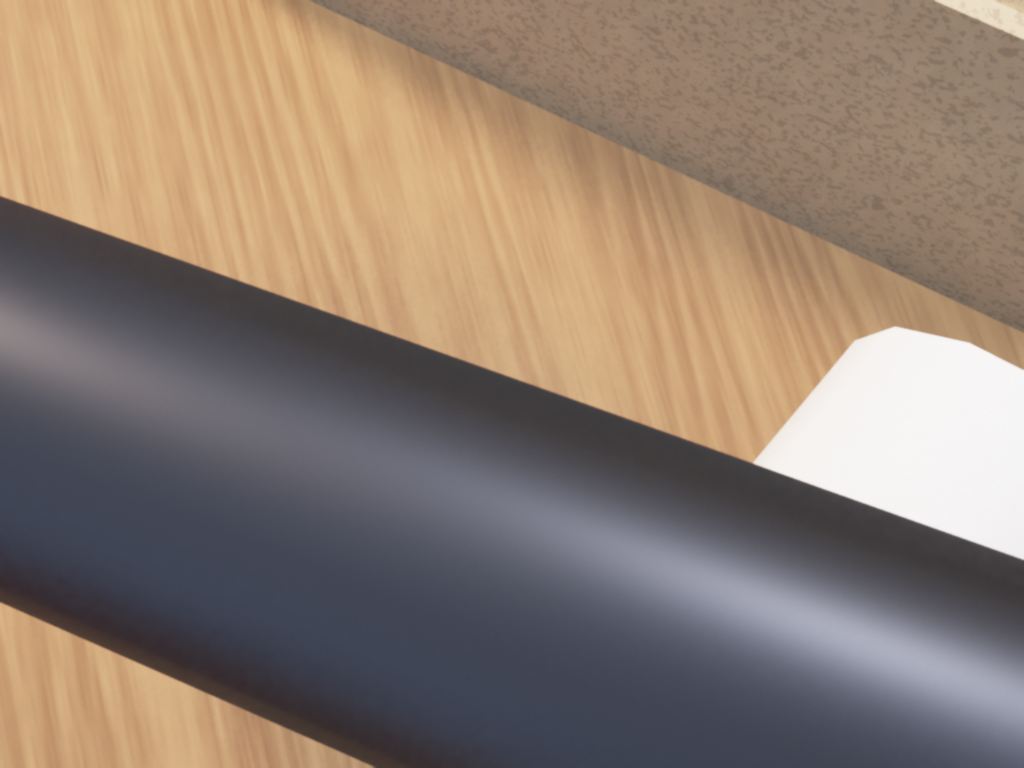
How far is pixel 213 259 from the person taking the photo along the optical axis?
538 mm

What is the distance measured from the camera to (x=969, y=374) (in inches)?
11.84

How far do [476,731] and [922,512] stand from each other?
112 mm

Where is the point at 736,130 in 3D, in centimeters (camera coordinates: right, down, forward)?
(7.9, -9.0, 49.2)

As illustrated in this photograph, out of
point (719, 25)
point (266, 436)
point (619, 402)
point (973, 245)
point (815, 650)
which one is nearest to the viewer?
point (815, 650)

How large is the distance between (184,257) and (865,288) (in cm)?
26.2

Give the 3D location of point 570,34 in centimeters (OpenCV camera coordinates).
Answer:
(2.1, -12.2, 48.8)

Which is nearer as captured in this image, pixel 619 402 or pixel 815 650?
pixel 815 650

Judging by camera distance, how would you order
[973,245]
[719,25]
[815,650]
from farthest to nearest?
[973,245], [719,25], [815,650]

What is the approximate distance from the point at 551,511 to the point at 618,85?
0.998ft

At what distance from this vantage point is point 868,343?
1.094ft

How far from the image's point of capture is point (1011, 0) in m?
0.561

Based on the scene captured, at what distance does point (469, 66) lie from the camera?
55.0 centimetres

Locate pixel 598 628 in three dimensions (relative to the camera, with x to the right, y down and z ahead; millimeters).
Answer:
(14, 39, 223)

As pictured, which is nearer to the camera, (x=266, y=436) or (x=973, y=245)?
(x=266, y=436)

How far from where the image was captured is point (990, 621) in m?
0.220

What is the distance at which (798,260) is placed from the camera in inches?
21.07

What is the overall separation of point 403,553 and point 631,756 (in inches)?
1.94

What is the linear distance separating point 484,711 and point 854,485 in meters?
0.108

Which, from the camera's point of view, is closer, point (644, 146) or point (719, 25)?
point (719, 25)

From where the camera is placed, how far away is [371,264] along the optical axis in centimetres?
53.6

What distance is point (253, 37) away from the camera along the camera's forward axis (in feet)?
1.846

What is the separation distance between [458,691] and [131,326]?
9.0 centimetres
